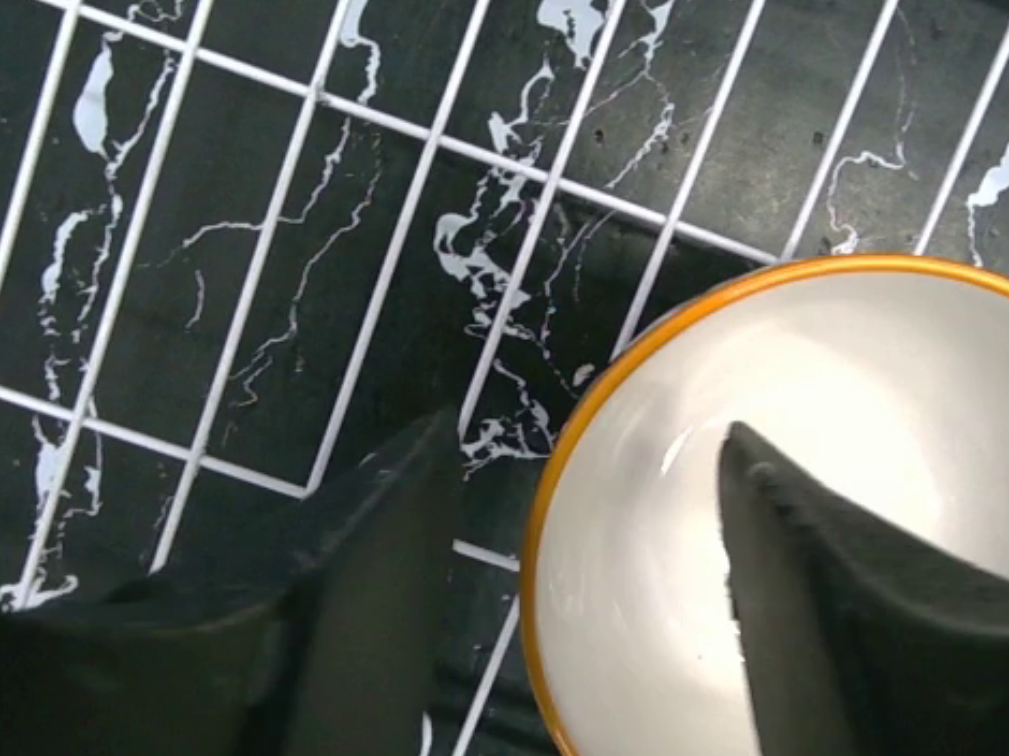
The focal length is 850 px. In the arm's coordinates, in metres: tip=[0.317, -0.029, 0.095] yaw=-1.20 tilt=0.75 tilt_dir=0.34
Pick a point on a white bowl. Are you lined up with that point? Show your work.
White bowl: pixel (947, 398)
Spot straight below the gripper: (583, 363)
Offset right in the picture ≈ 0.070 m
Offset up in the picture ≈ 0.005 m, ignoring height (the point only appears below the landing spot because of the viewpoint)
Picture right, in the arm's axes = (cos(yaw), sin(yaw)) = (cos(-1.20), sin(-1.20)) = (0.362, -0.932)
Picture up, in the arm's axes = (-sin(yaw), cos(yaw)) = (0.932, 0.362)
Move = offset right × picture right + offset up × picture up = 0.070 × (0.362, -0.932) + 0.005 × (0.932, 0.362) = (0.030, -0.063) m
Goal = tip + move = (0.317, -0.029) + (0.030, -0.063) = (0.347, -0.092) m
Distance to move = √(0.030² + (-0.063)²) = 0.070 m
Lined up (within 0.02 m)? 0.070 ≥ 0.02, so no
